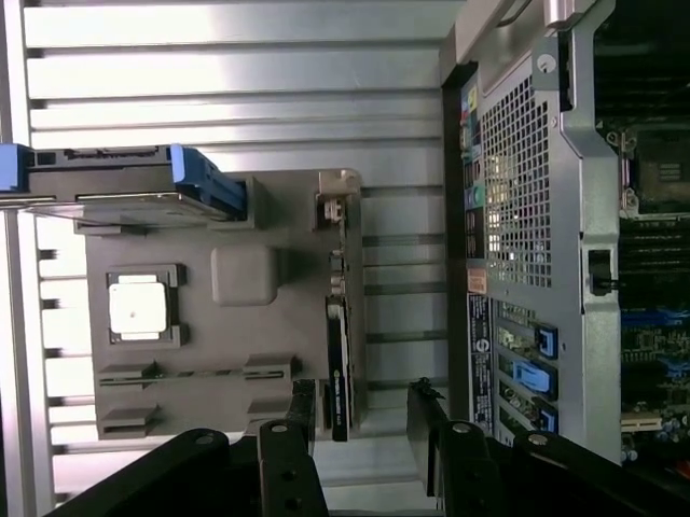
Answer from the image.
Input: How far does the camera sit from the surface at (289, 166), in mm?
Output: 344mm
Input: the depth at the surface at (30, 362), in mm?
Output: 342mm
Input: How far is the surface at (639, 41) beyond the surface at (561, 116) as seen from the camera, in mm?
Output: 121mm
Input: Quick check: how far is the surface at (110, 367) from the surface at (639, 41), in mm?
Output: 473mm
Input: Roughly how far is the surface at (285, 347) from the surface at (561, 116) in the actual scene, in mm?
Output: 250mm
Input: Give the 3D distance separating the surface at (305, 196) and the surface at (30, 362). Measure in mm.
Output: 262mm
